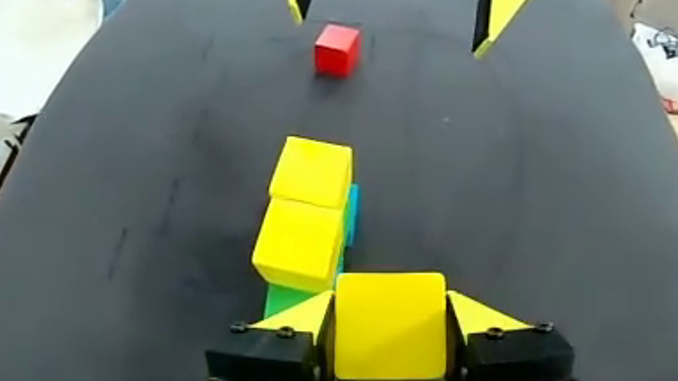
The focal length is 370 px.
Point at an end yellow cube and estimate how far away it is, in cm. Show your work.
Location: (314, 169)
Edges: (277, 165), (351, 179)
Apparent size = sqrt((351 - 277)^2 + (179 - 165)^2) = 75 px
True size ≈ 3.4 cm
Depth = focal length * true size / apparent size = 370 * 3.4 / 75 = 16.8 cm
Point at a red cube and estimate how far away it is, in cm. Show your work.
Location: (339, 45)
Edges: (335, 77), (339, 25)
Apparent size = sqrt((339 - 335)^2 + (77 - 25)^2) = 52 px
True size ≈ 4.4 cm
Depth = focal length * true size / apparent size = 370 * 4.4 / 52 = 31.3 cm
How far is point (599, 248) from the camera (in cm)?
24.6
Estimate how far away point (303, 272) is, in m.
0.136
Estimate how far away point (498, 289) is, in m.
0.225
